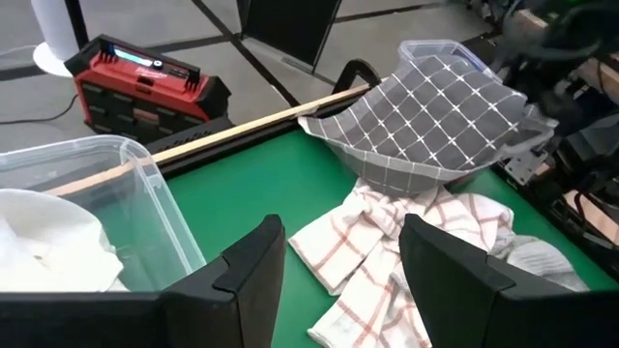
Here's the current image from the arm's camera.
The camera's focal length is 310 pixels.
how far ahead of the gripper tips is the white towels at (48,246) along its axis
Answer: The white towels at (48,246) is 0.100 meters ahead.
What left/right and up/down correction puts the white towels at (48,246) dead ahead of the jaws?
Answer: I'd say 0.205 meters left and 0.070 meters down.
